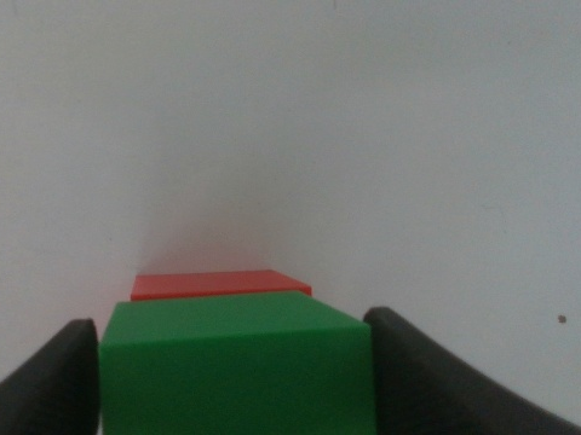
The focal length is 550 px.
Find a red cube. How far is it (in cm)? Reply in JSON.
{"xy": [219, 286], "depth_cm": 18.0}
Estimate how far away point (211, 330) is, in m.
0.112
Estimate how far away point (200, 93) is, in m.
0.196
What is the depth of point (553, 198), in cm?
21.1
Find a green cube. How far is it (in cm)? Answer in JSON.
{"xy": [235, 370], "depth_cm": 10.4}
